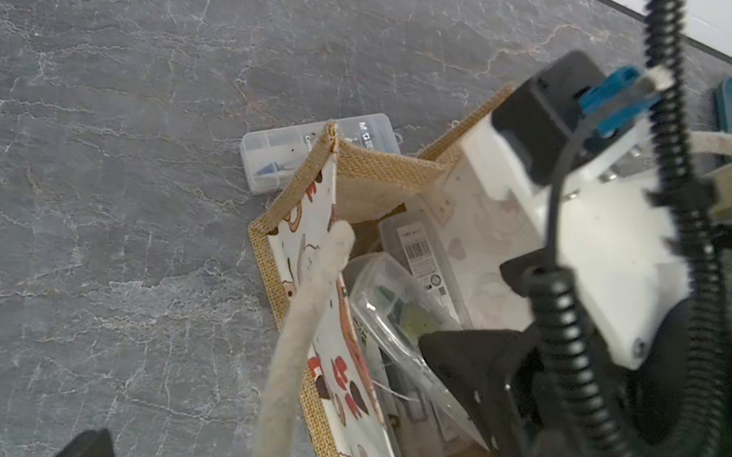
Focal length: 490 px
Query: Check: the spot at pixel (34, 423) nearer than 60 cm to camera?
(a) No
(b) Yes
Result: b
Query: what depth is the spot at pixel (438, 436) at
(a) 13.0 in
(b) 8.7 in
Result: a
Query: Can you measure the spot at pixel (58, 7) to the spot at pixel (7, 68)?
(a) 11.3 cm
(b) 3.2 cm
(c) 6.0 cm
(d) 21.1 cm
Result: c
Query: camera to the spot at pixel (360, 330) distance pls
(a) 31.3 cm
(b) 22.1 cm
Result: a
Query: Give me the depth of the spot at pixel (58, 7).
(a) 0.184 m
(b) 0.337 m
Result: b
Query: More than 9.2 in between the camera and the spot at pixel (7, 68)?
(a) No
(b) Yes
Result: b
